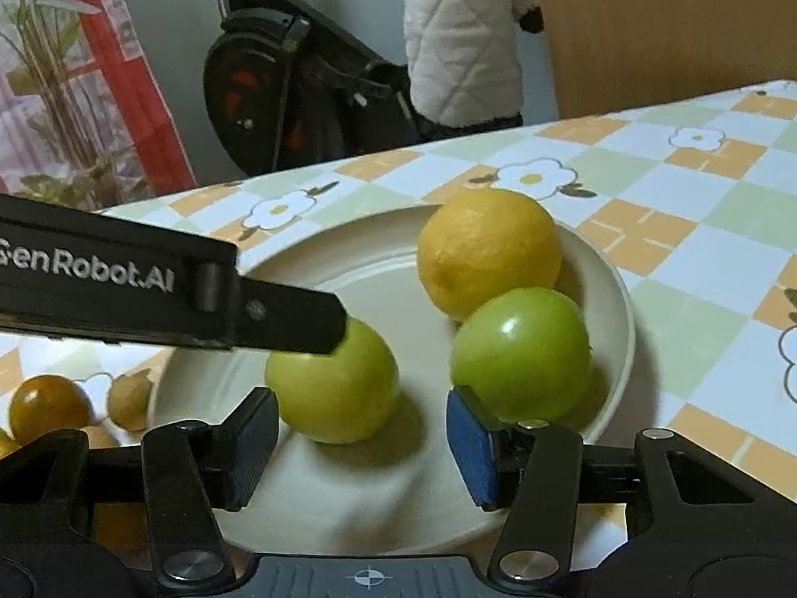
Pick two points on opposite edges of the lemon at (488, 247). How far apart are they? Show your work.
Actual size ≈ 5.7 cm
Edges: (417, 274), (554, 222)
Size in the image = sqrt((554 - 417)^2 + (274 - 222)^2) = 147 px
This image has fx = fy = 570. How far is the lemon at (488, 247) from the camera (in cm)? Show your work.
Distance from the camera = focal length * actual size / size in the image = 570 * 5.7 / 147 = 22.1 cm
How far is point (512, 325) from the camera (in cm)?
17.2
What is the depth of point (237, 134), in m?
1.42
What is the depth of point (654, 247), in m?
0.25
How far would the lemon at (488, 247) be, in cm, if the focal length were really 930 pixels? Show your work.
Distance from the camera = focal length * actual size / size in the image = 930 * 5.7 / 147 = 36.1 cm
